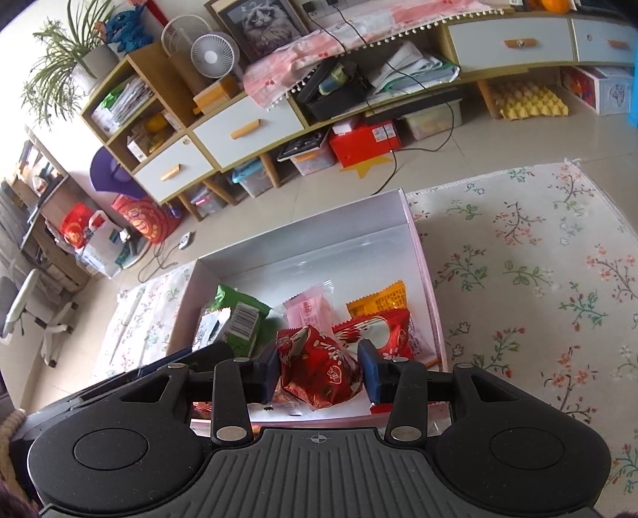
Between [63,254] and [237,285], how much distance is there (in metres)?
2.304

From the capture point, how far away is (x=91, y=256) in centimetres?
137.9

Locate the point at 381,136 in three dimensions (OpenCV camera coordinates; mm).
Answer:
(202, -456, 889)

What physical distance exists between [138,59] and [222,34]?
0.308m

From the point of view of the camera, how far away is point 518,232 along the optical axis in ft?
0.728

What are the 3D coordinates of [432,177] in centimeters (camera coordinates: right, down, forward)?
(31.9, -27.8, 77.7)

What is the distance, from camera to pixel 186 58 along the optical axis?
0.783 m

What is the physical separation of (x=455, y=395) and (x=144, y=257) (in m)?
1.675

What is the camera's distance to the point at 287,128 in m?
0.893

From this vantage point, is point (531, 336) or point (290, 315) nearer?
point (531, 336)

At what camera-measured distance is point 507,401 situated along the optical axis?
0.211ft

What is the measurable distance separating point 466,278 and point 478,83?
876 millimetres

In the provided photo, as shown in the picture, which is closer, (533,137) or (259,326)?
(259,326)

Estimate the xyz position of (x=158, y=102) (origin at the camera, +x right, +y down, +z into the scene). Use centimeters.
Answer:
(-64.8, -69.1, 91.8)

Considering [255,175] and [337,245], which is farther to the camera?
[255,175]

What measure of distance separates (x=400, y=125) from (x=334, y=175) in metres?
0.293

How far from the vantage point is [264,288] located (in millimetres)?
320

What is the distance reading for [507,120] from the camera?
2.515 ft

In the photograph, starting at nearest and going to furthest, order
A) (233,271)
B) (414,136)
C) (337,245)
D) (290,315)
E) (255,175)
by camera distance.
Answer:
(290,315)
(337,245)
(233,271)
(414,136)
(255,175)

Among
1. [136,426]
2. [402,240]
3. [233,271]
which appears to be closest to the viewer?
[136,426]

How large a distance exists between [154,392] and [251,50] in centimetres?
119.5

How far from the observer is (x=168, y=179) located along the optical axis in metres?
1.071

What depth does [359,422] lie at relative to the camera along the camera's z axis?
0.509 feet
